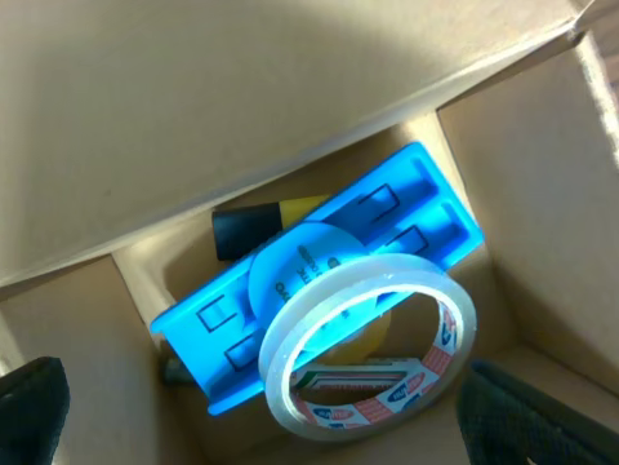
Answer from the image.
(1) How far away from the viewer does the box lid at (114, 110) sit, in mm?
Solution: 123
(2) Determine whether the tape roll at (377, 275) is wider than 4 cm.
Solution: yes
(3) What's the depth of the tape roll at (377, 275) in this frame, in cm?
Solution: 15.2
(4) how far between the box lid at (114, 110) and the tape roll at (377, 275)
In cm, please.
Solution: 10.4
